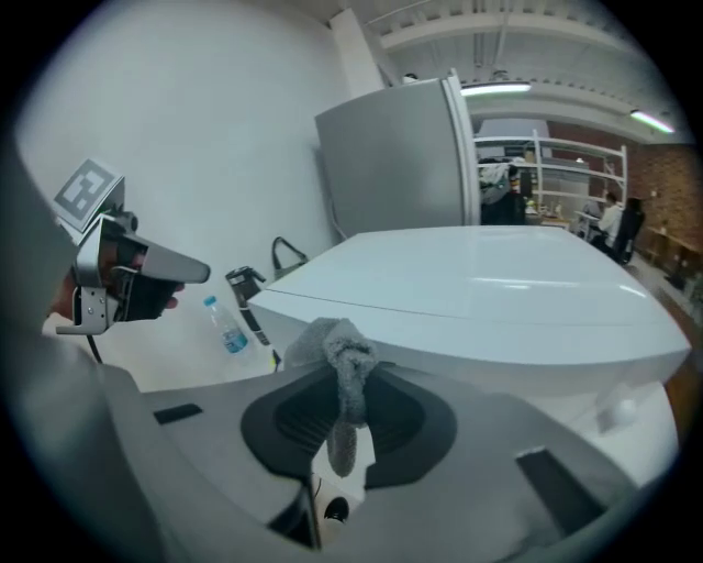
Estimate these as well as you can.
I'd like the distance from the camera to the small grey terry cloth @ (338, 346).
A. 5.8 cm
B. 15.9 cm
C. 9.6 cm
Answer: C. 9.6 cm
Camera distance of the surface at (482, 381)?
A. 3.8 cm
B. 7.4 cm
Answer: B. 7.4 cm
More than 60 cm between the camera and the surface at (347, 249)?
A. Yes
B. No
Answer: B. No
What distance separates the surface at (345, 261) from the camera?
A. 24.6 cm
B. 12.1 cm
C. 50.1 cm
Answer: A. 24.6 cm
